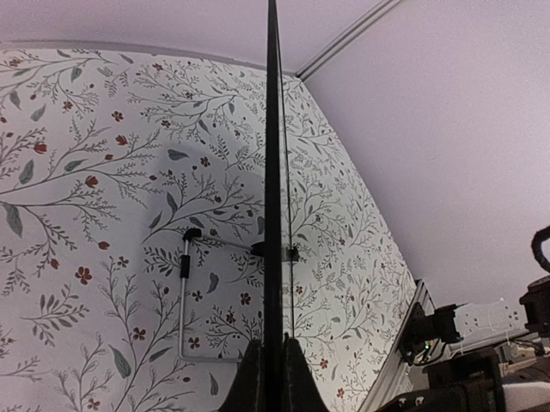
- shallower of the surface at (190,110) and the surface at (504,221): surface at (190,110)
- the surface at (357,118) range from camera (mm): 810
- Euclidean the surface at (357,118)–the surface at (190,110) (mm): 537
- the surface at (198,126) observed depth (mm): 438
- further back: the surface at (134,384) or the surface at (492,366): surface at (134,384)
